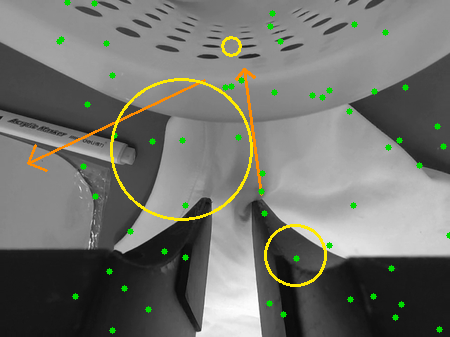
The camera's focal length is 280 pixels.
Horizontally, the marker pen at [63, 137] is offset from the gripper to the left.
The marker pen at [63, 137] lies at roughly 0.159m from the camera.
